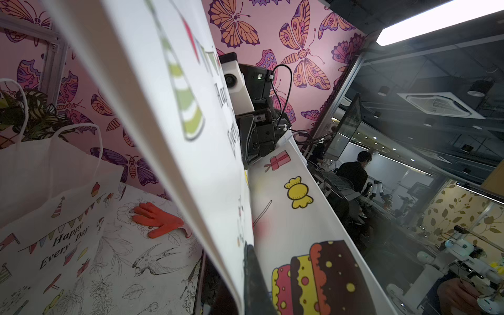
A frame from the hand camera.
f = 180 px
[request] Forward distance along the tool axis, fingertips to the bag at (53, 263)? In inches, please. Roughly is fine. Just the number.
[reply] 5
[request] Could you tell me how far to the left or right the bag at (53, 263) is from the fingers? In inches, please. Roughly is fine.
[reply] 12 to the left
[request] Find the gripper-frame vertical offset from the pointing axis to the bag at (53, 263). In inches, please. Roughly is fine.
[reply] 7 down
